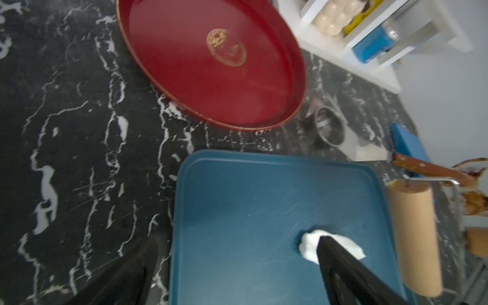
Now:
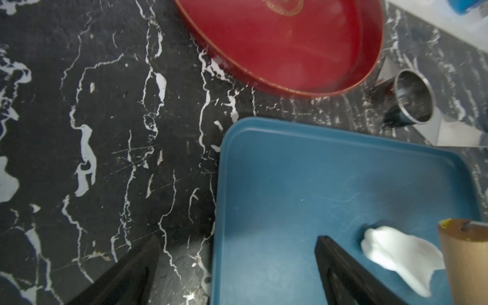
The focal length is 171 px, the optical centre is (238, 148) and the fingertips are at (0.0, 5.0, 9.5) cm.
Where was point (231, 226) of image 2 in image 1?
[187, 244]
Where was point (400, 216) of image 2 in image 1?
[329, 220]
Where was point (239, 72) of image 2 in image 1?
[192, 114]
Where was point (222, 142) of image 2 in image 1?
[178, 172]
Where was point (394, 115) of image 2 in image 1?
[320, 140]
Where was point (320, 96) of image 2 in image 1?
[262, 129]
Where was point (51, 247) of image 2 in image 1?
[5, 288]
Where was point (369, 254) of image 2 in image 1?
[304, 254]
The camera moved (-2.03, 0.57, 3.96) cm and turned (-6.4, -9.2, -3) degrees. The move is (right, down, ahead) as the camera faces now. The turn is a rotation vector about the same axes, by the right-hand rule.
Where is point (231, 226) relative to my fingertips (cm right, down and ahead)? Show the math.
Match in image 1: (187, 244)
Lens distortion: small
Without the rotation = (187, 244) rotated by (6.4, 9.2, 3) degrees = (214, 216)
Shift in x = 214 - 231 = -17 px
Pixels from centre = 214 - 238 = -24 px
Depth = (focal length × move right - pixels from centre × move ahead) / shift = (171 × (-2.03) - (-24) × 3.96) / (-17) = (-347.13 - (-95.04)) / (-17) = -252.09 / (-17) = 14.8 cm
Right of the camera ≈ -0.6 cm
Down from the camera ≈ 6.3 cm
Offset = (right, down, depth) - fingertips = (-0.6, 6.3, 14.8) - (0.0, 5.0, 9.5) = (-0.6, 1.3, 5.3) cm
Between the fingers? no
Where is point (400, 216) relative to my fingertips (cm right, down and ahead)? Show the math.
Match in image 1: (329, 220)
Lens distortion: small
Without the rotation = (329, 220) rotated by (6.4, 9.2, 3) degrees = (359, 210)
Shift in x = 359 - 400 = -41 px
Pixels from centre = 359 - 238 = 121 px
Depth = (focal length × move right - pixels from centre × move ahead) / shift = (171 × (-2.03) - 121 × 3.96) / (-41) = (-347.13 - 479.16) / (-41) = -826.29 / (-41) = 20.2 cm
Right of the camera ≈ 19.2 cm
Down from the camera ≈ 7.5 cm
Offset = (right, down, depth) - fingertips = (19.2, 7.5, 20.2) - (0.0, 5.0, 9.5) = (19.2, 2.5, 10.7) cm
Between the fingers? no
